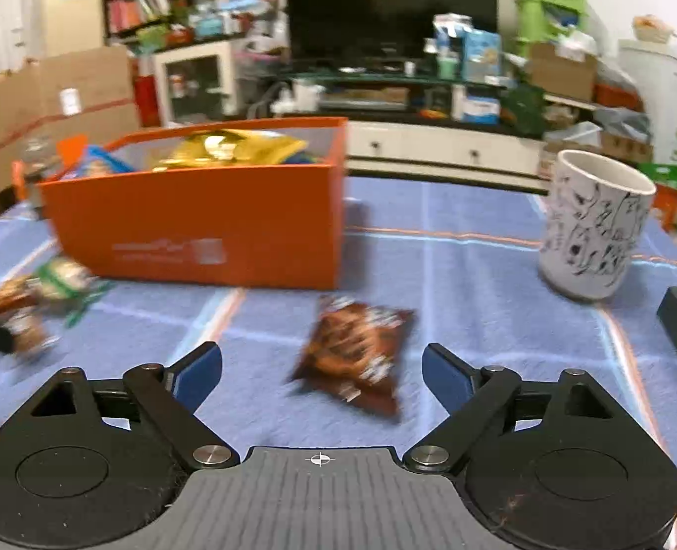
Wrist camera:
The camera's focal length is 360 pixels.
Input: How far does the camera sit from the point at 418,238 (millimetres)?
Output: 353 mm
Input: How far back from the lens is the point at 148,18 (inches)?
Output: 61.3 in
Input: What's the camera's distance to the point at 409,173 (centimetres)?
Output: 146.1 cm
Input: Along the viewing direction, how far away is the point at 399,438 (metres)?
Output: 0.180 m
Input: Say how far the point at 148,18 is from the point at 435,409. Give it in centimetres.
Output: 238.9 cm
